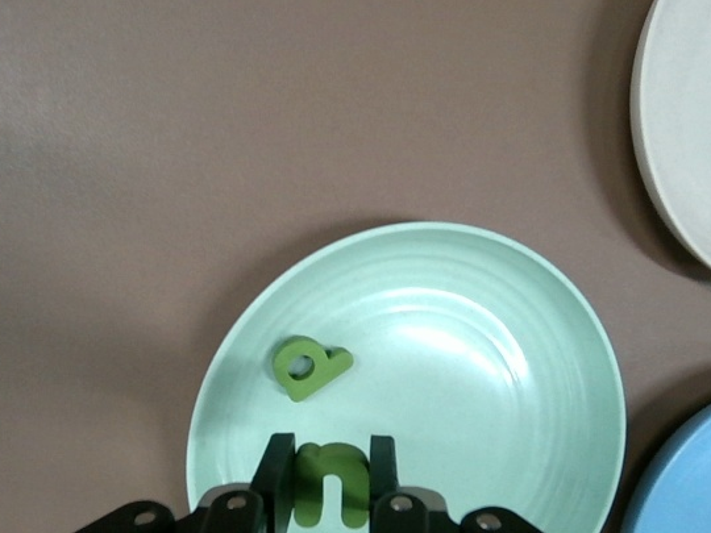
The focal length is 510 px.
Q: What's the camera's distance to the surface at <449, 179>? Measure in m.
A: Depth: 0.24 metres.
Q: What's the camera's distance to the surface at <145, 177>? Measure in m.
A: Depth: 0.21 metres.
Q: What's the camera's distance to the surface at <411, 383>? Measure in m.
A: Depth: 0.24 metres.
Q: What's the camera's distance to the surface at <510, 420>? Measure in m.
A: Depth: 0.25 metres.
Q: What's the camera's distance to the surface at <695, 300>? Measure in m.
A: Depth: 0.27 metres.
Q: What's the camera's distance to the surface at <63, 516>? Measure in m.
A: Depth: 0.21 metres.
